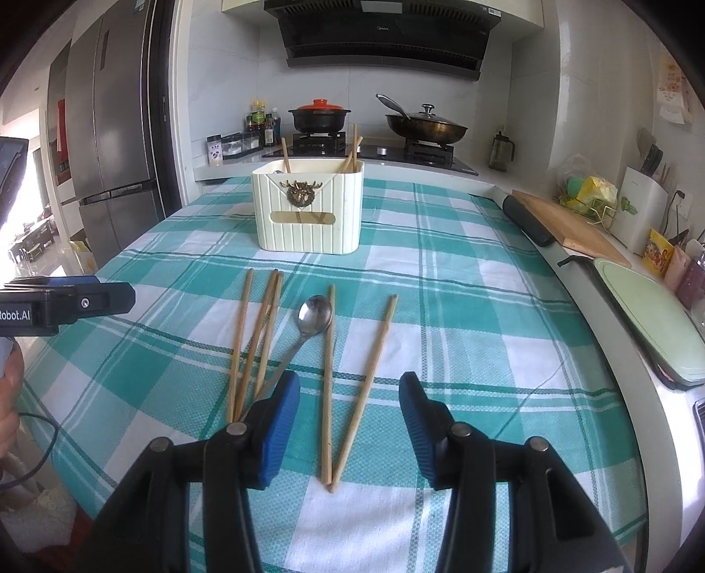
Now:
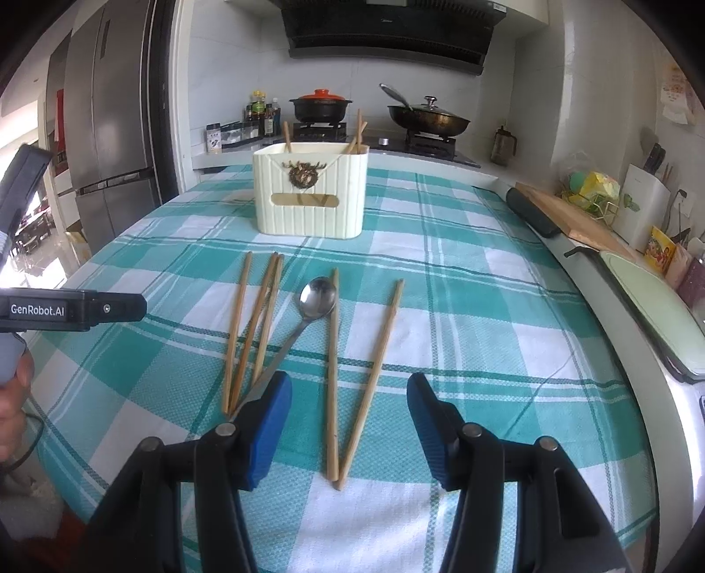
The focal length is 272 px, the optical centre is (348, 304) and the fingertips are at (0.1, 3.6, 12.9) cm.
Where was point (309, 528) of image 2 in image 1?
[305, 526]
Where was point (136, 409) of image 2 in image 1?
[147, 420]
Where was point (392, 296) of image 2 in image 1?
[385, 311]
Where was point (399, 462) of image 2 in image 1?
[387, 468]
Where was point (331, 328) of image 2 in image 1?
[327, 344]
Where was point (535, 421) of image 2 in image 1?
[520, 431]
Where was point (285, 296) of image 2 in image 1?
[285, 313]
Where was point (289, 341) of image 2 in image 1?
[288, 357]
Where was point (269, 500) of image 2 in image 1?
[269, 501]
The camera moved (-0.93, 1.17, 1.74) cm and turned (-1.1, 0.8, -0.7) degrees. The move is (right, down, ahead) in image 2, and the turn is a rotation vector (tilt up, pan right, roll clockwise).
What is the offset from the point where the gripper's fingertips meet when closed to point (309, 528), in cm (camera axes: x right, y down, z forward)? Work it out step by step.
Same point in image 1: (305, 526)
Lens distortion: too large to triangulate
Depth by eye ≈ 11.9 cm
Right of the camera ≈ -2.3 cm
Down from the camera ≈ 13.3 cm
From the fingertips = (right, down, depth) - fingertips = (-2.3, 13.3, 11.9) - (0.1, 3.6, 12.9) = (-2.4, 9.7, -1.0) cm
Would closing now pinch that exact spot? no
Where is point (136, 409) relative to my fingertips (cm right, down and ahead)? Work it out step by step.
Same point in image 1: (147, 420)
Lens distortion: too large to triangulate
Depth by eye ≈ 16.1 cm
Right of the camera ≈ -17.6 cm
Down from the camera ≈ 8.7 cm
From the fingertips = (right, down, depth) - fingertips = (-17.6, 8.7, 16.1) - (0.1, 3.6, 12.9) = (-17.7, 5.1, 3.2) cm
Would closing now pinch that exact spot? no
